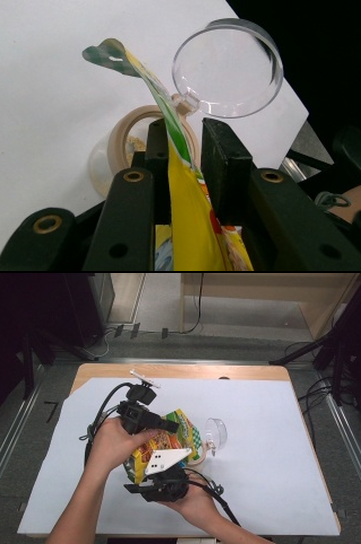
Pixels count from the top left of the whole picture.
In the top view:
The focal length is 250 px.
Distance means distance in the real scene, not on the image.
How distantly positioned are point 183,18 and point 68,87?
222 mm

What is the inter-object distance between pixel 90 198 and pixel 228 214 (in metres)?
0.199

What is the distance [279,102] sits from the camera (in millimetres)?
457

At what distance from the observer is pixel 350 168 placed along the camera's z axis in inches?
16.11

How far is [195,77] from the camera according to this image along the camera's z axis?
0.198 m

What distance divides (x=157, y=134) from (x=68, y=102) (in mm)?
196

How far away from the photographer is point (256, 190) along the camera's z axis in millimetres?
72

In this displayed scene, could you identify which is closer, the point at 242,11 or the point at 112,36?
the point at 112,36

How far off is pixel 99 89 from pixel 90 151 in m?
0.075

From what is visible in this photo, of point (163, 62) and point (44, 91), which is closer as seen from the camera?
point (44, 91)

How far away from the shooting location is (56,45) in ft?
0.877

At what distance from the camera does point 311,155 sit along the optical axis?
1.534m

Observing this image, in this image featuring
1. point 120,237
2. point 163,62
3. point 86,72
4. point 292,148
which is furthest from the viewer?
point 292,148

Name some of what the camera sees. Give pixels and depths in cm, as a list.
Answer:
- open jar (121,148): 18.2 cm

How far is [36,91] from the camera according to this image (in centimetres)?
24.4

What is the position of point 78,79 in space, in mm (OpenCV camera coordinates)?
(-117, -64, 272)

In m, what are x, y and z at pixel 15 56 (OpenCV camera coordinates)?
(-0.172, -0.083, 0.241)

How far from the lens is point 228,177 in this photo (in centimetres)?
8.0
